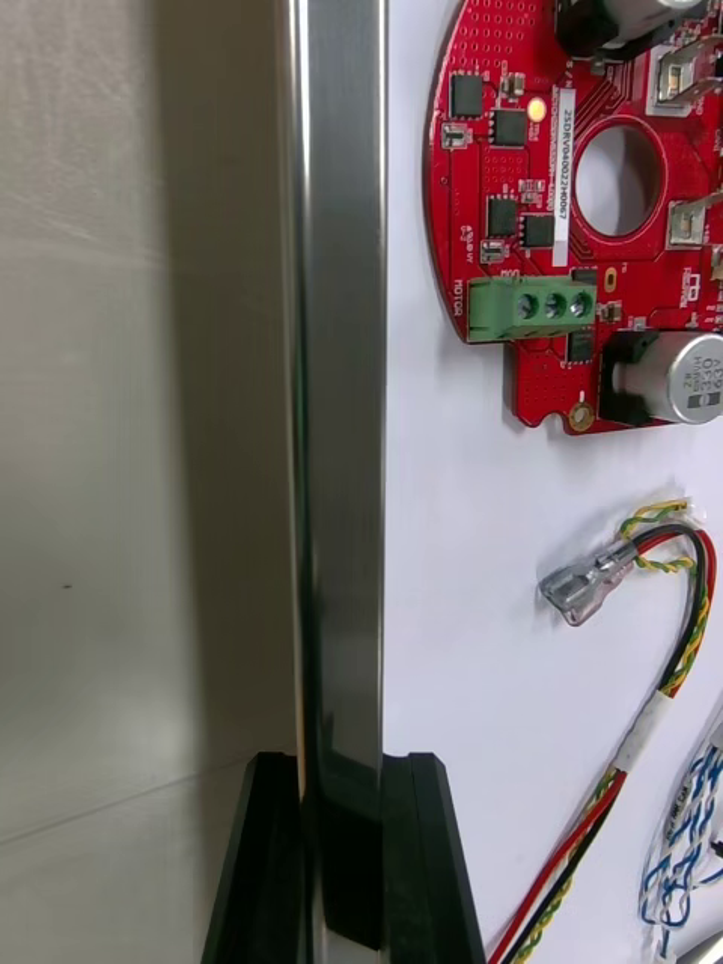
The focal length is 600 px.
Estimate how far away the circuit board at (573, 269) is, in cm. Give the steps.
Actual size ≈ 7.6 cm
Endpoints: (573, 57), (573, 433)
Size in the image = 433 − 57 = 376 px
Distance = focal length × actual size / size in the image = 600 × 7.6 / 376 = 12.1 cm
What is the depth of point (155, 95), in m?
0.08
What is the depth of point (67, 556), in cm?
9.3
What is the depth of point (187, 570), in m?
0.10
